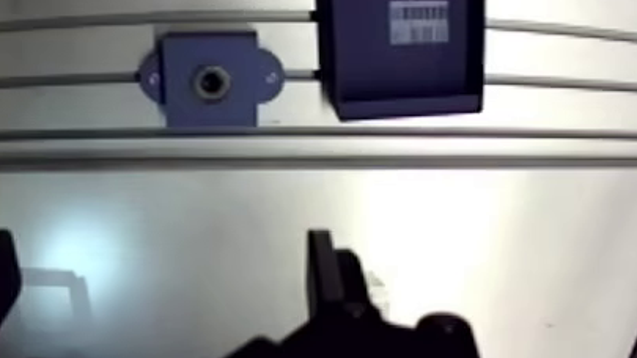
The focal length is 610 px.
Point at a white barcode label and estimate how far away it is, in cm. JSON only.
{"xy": [417, 16], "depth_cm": 47.4}
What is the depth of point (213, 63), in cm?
46.9
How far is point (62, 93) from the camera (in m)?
0.499
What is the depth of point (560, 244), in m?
0.559
